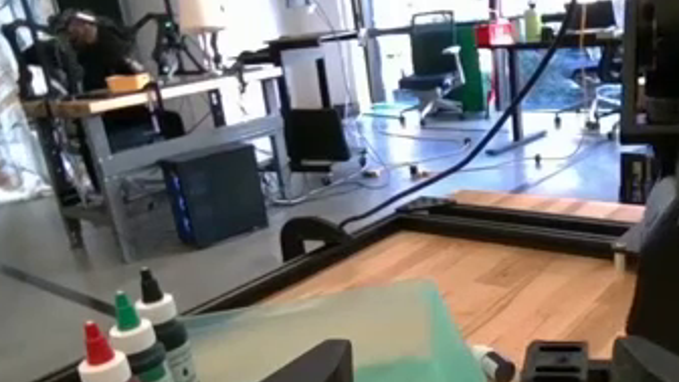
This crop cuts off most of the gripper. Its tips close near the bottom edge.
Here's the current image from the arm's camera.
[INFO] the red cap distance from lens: 39 centimeters
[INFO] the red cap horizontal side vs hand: left
